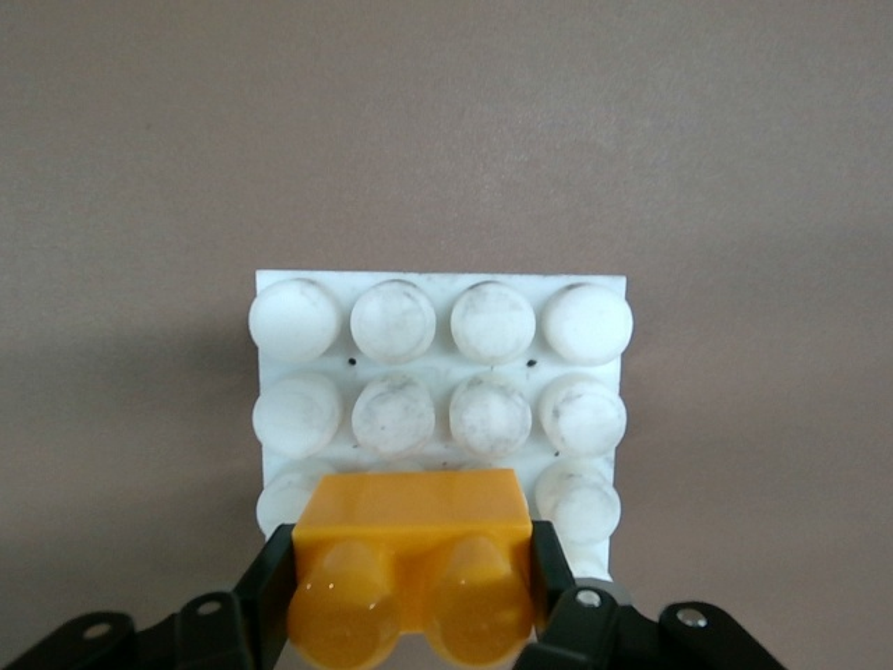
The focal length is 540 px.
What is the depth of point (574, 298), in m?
0.172
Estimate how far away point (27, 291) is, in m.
0.187
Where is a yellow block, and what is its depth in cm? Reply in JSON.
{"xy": [416, 560], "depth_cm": 13.9}
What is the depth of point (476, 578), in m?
0.126
